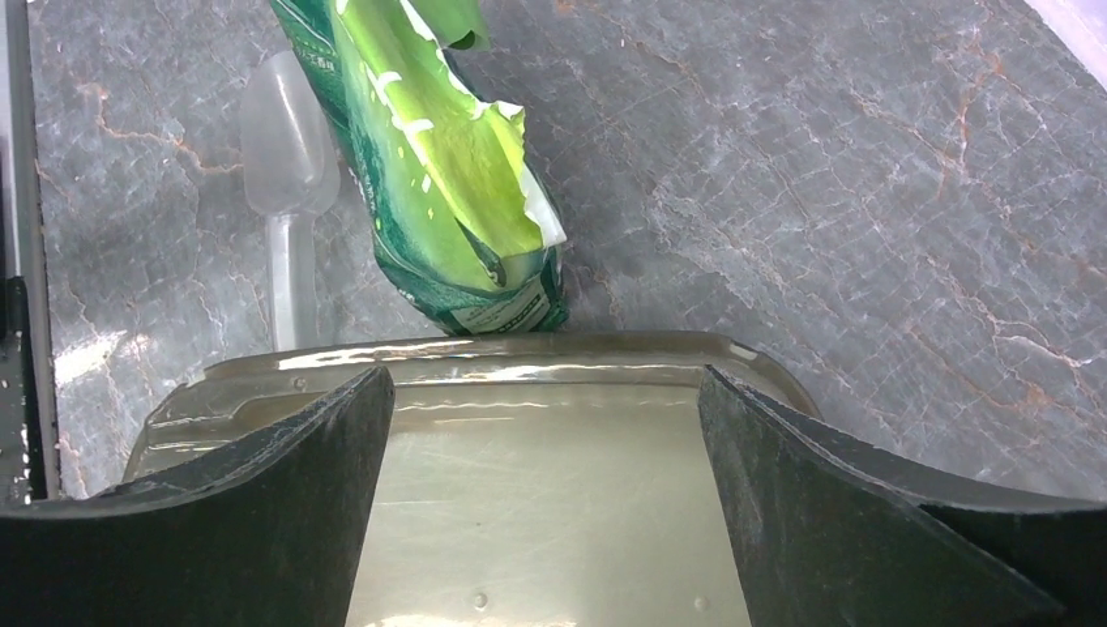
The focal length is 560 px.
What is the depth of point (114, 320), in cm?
40.1
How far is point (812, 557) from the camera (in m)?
0.086
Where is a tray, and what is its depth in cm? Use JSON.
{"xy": [547, 525], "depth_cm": 31.2}
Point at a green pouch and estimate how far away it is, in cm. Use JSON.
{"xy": [466, 227], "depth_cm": 15.9}
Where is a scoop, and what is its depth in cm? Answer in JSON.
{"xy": [290, 162], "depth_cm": 39.5}
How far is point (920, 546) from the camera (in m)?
0.061
